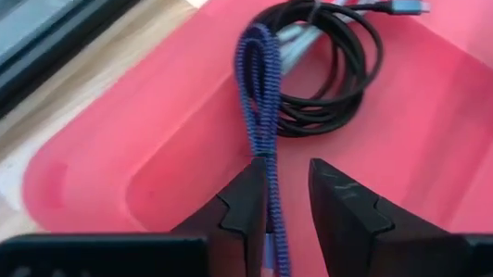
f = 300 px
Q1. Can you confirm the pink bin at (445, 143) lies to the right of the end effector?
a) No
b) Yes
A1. b

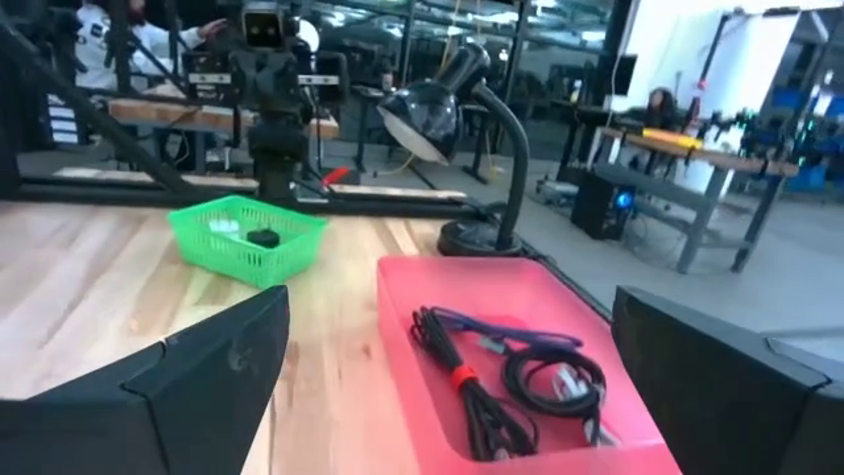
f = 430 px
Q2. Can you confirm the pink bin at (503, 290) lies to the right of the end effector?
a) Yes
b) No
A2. a

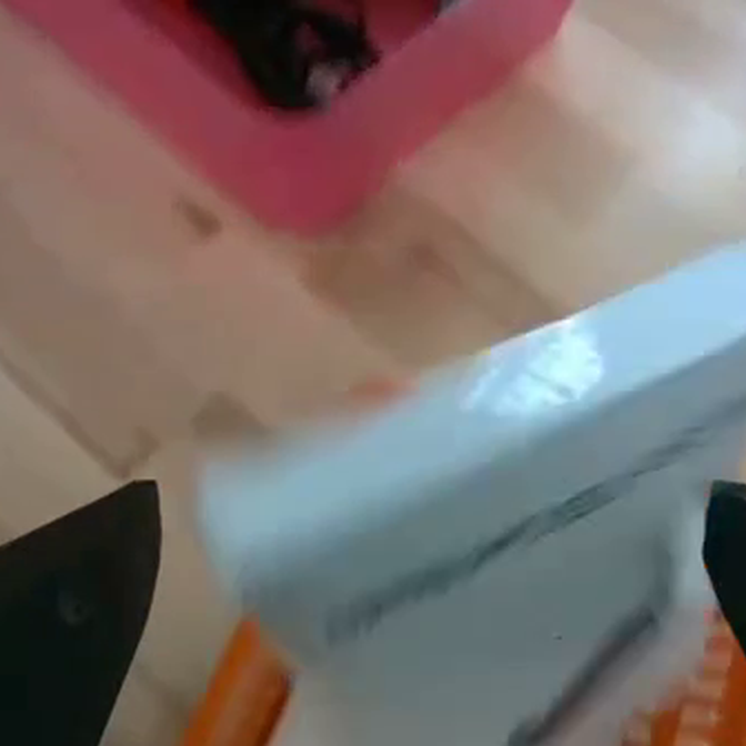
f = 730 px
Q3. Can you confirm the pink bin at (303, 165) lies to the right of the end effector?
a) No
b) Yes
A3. a

